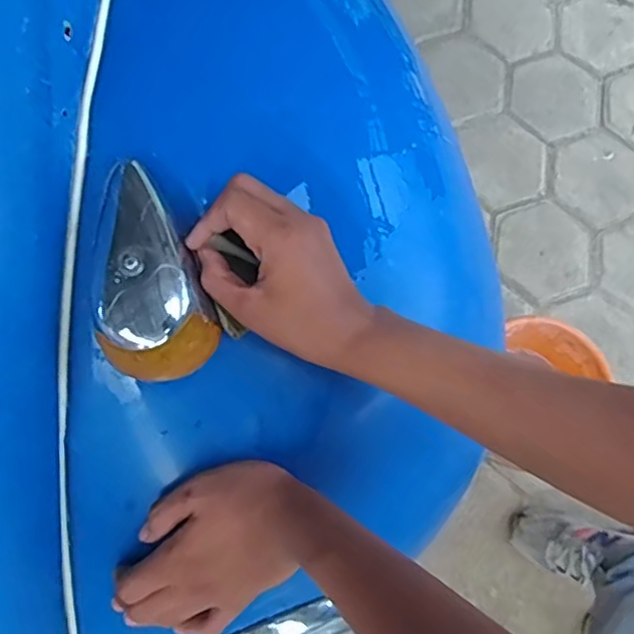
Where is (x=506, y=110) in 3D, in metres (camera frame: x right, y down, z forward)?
(0.384, -0.418, 1.238)

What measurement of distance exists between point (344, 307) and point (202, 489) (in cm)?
14.5

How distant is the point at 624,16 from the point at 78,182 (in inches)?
53.05

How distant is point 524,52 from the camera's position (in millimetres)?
1287

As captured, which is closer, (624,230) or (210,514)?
(210,514)

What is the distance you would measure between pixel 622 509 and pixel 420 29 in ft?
3.798

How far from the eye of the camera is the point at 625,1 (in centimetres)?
132.6

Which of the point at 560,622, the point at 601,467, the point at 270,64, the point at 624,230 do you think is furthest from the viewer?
the point at 624,230

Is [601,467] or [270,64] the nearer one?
[601,467]

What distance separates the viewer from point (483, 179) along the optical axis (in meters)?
1.200

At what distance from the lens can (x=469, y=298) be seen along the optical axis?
1.793 ft

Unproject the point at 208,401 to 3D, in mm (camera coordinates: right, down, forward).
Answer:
(-73, 57, 410)

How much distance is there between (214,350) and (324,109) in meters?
0.327

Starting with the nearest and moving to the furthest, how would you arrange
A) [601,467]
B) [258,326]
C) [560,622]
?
[601,467] < [258,326] < [560,622]

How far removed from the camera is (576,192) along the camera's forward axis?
1.206 meters

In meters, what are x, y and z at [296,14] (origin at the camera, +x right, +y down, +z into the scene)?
(-0.020, -0.292, 0.589)

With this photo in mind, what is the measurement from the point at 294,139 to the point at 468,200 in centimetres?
21.5

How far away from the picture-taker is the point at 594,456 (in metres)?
0.331

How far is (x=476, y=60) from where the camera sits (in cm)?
125.6

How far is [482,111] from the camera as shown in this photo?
4.037ft

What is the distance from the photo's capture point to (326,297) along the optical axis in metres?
0.361

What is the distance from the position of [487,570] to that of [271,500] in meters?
0.820

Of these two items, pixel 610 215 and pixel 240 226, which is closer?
pixel 240 226
